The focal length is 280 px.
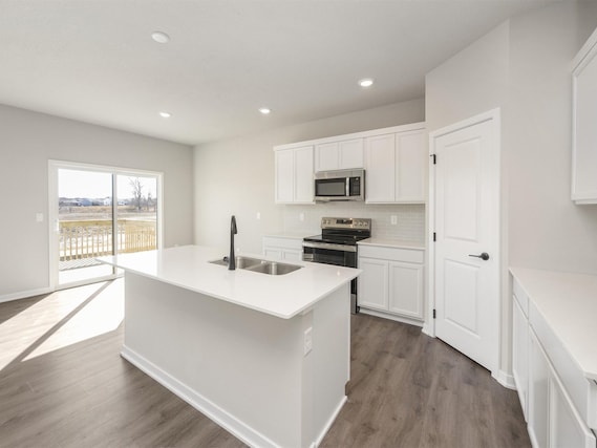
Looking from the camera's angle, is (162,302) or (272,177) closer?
(162,302)

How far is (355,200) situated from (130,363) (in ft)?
10.0

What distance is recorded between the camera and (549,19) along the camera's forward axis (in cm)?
207

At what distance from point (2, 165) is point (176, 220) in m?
2.86

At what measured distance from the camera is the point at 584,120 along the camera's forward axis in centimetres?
179

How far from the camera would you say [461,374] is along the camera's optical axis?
7.69ft

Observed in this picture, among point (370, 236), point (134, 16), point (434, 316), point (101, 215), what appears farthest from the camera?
point (101, 215)

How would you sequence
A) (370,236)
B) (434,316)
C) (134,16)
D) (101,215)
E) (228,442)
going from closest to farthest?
(228,442)
(134,16)
(434,316)
(370,236)
(101,215)

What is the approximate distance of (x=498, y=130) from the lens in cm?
223

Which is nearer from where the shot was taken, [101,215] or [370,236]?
[370,236]

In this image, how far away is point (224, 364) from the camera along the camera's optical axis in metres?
1.75

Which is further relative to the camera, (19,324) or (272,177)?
(272,177)

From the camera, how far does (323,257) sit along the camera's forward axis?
12.4 feet

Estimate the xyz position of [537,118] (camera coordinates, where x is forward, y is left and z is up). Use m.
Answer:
(2.10, -1.71, 0.76)

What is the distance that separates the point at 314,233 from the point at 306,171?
1019 mm

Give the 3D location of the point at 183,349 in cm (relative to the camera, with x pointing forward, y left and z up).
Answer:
(198, 84, -91)

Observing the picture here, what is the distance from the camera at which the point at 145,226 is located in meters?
5.55

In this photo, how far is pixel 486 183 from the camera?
236cm

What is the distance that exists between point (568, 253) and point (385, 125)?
2.57m

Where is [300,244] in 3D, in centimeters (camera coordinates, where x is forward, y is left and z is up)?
(415, -2, -31)

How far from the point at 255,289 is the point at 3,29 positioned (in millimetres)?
2903

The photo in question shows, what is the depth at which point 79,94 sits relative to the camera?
3.33 m

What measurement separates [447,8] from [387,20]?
0.41 m
